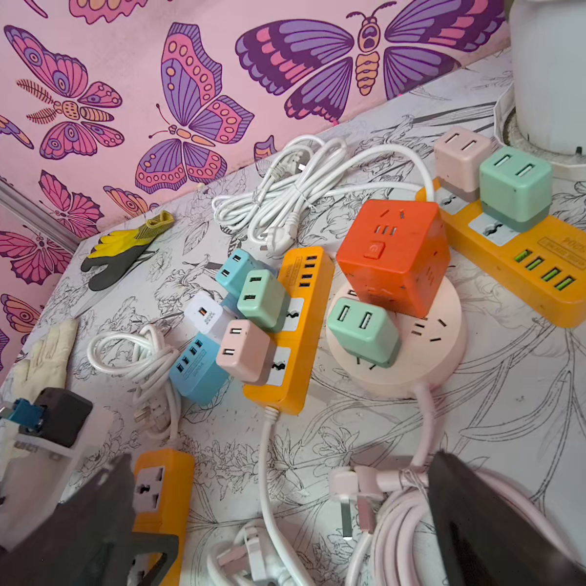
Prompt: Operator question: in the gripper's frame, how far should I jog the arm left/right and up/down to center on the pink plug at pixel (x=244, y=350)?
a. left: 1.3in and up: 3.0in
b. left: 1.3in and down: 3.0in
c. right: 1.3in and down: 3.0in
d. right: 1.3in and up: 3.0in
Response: b

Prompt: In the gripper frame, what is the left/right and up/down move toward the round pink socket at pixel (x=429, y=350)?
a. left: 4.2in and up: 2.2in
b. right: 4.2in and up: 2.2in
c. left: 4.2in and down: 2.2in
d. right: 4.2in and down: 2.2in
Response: d

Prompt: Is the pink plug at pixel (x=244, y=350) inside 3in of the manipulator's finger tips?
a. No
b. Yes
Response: a

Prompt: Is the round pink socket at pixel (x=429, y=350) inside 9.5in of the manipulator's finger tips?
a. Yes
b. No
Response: a

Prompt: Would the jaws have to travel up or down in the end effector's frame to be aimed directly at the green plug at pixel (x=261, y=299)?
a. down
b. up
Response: a

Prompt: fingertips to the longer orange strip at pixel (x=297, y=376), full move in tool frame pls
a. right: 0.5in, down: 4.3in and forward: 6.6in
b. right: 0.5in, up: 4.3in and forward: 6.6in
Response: a

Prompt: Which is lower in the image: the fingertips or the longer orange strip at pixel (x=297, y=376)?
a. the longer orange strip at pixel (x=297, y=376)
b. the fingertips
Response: b

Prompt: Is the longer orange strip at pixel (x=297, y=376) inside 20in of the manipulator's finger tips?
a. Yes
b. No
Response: a

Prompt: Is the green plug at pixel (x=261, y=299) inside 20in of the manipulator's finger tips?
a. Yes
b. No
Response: a

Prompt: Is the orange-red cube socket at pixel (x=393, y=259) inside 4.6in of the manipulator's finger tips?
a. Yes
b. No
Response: b

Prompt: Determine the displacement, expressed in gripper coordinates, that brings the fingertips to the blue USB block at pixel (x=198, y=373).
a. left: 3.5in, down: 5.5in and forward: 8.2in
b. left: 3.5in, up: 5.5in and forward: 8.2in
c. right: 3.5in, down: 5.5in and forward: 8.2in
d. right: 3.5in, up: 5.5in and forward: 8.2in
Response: a

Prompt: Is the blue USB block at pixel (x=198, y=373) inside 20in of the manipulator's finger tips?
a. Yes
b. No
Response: a

